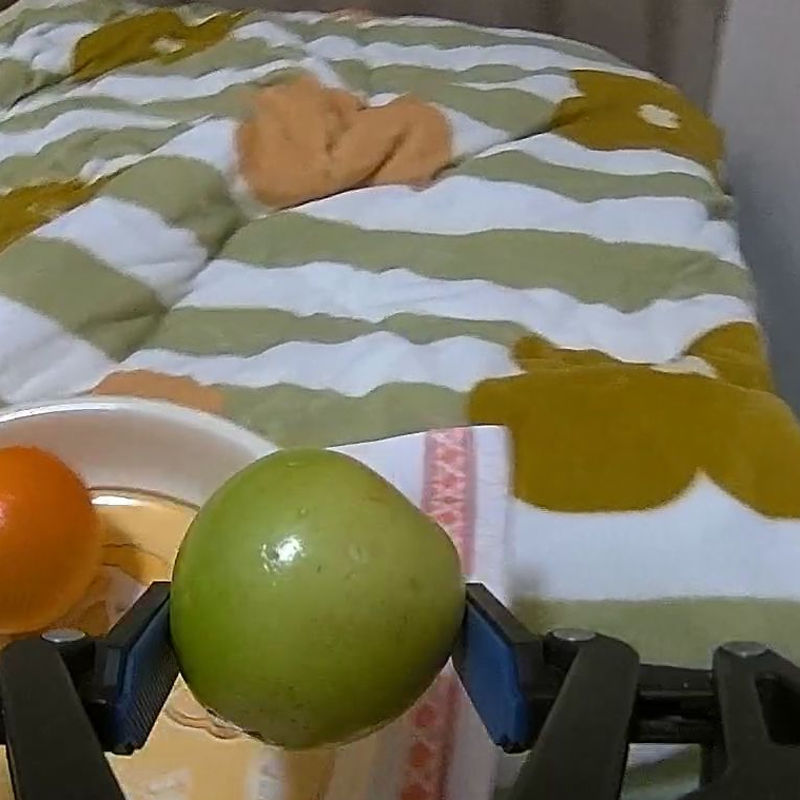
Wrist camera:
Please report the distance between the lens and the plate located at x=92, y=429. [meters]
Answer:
roughly 0.262m
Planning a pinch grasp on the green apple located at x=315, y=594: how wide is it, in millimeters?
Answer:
roughly 48mm
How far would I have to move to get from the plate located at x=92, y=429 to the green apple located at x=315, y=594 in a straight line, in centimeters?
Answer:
roughly 16.6cm
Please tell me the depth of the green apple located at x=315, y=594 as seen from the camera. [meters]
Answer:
roughly 0.116m
